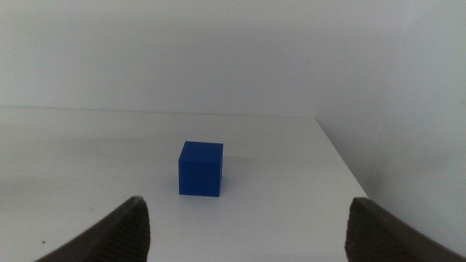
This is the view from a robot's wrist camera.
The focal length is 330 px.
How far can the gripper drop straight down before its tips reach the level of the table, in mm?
About 176 millimeters.
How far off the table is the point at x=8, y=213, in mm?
About 0 millimeters.
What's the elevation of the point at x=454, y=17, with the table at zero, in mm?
About 228 millimeters.
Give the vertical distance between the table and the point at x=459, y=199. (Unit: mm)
About 0 millimeters.
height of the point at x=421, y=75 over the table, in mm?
About 129 millimeters.
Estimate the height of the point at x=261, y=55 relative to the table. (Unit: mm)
About 124 millimeters.
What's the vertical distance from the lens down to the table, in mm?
About 254 millimeters.
